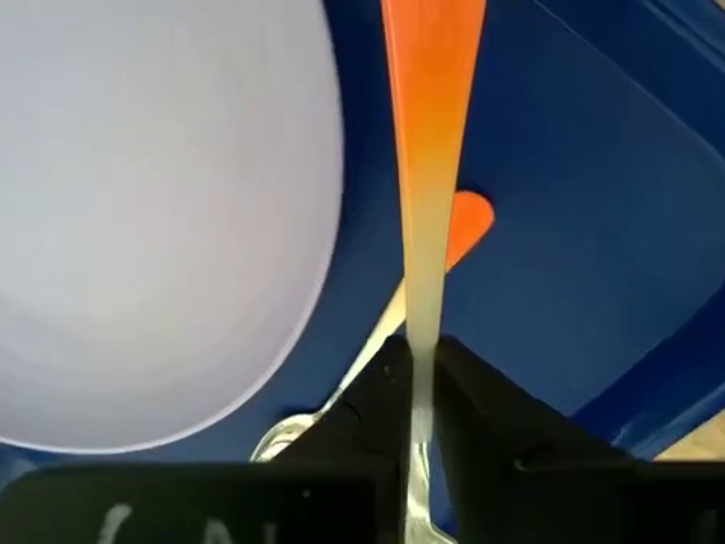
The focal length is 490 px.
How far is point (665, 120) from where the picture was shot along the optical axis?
0.489 ft

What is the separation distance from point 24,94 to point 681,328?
256 millimetres

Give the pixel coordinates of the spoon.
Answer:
[458,228]

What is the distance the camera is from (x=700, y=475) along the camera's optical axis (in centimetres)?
3.3

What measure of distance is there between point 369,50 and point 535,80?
0.176 ft

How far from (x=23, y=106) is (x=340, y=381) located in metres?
0.161

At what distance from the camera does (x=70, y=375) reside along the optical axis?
0.215 m

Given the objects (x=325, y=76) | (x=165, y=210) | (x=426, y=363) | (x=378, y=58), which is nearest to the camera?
(x=426, y=363)

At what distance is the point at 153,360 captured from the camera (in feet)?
0.668

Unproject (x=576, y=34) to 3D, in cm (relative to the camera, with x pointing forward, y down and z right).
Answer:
(14.5, -7.2, 6.5)

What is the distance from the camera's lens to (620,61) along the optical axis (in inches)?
5.66

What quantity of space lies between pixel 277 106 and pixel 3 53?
0.110 metres

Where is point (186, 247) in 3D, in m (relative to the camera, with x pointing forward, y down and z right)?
(0.191, -0.010, -0.067)

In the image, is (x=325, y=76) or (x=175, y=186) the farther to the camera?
(x=175, y=186)

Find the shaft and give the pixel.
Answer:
(422, 327)

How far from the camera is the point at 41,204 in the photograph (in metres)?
0.201

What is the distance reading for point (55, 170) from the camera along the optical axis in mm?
193

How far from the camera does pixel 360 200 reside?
0.581 ft

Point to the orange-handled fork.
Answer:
(434,136)

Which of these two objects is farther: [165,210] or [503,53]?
[165,210]
